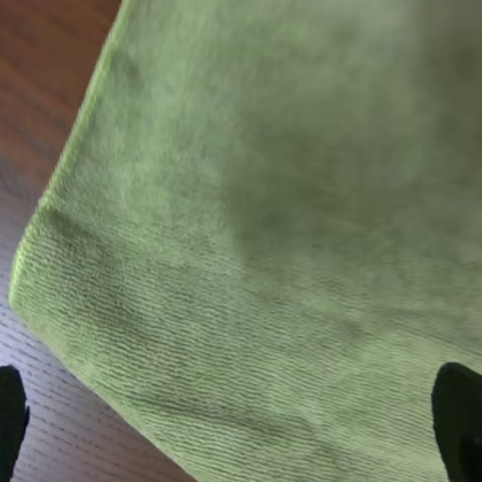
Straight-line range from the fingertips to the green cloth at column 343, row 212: 132 millimeters.
